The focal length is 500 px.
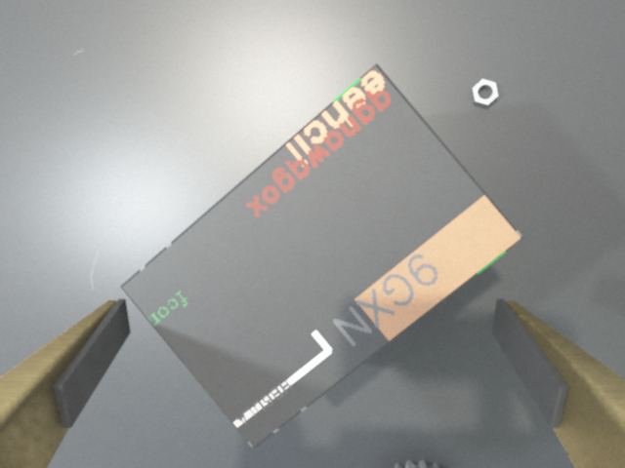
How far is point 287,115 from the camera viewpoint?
225 millimetres

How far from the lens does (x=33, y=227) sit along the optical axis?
241mm

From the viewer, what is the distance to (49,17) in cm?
23.4

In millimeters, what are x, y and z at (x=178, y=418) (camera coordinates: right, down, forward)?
(-65, 90, 240)

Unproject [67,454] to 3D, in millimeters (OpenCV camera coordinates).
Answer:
(-122, 110, 247)

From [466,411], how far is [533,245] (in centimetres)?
8.1

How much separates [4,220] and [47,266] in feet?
0.102

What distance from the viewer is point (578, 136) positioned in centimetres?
21.3

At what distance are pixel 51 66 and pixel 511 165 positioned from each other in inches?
8.57

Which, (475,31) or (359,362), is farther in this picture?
(475,31)

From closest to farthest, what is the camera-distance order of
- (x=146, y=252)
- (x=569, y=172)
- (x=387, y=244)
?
(x=387, y=244) < (x=569, y=172) < (x=146, y=252)

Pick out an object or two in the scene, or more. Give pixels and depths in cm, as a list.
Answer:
- box (320, 257): 13.1 cm
- nut (491, 90): 21.2 cm

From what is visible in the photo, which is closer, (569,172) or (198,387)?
(569,172)

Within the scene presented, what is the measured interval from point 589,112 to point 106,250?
22.7 centimetres

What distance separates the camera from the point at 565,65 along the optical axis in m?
0.212

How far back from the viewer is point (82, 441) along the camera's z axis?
0.806 feet

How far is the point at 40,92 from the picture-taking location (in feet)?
0.777

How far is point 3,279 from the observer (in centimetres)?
24.5
